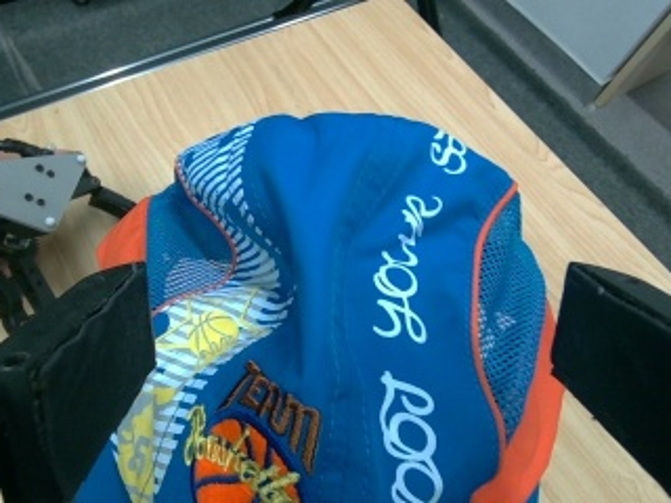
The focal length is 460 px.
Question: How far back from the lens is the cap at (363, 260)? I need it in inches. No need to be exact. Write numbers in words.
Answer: five inches

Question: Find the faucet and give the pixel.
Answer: faucet not found

